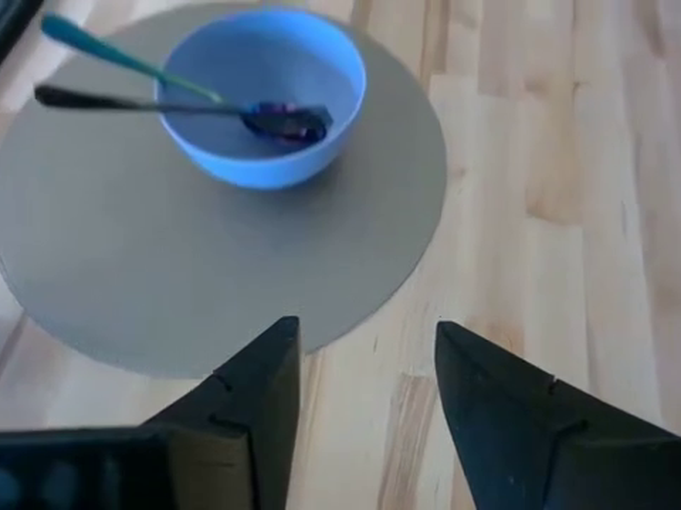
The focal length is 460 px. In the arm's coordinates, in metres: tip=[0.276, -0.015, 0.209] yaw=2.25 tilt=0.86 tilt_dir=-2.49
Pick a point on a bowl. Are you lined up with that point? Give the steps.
Bowl: at (268, 54)
Going straight down, the gripper lands at: (338, 449)
Error right in the image ≈ -0.058 m
Error up in the image ≈ 0.287 m
Image right, in the arm's axes = (cos(yaw), sin(yaw)) = (cos(2.25), sin(2.25)) = (-0.628, 0.778)
Image up, in the arm's axes = (-sin(yaw), cos(yaw)) = (-0.778, -0.628)
Move = error right × image right + error up × image up = -0.058 × (-0.628, 0.778) + 0.287 × (-0.778, -0.628) = (-0.187, -0.225) m
Target = tip + move = (0.276, -0.015) + (-0.187, -0.225) = (0.089, -0.240) m
Distance to move = √((-0.187)² + (-0.225)²) = 0.293 m
Lined up (within 0.02 m)? 0.293 ≥ 0.02, so no
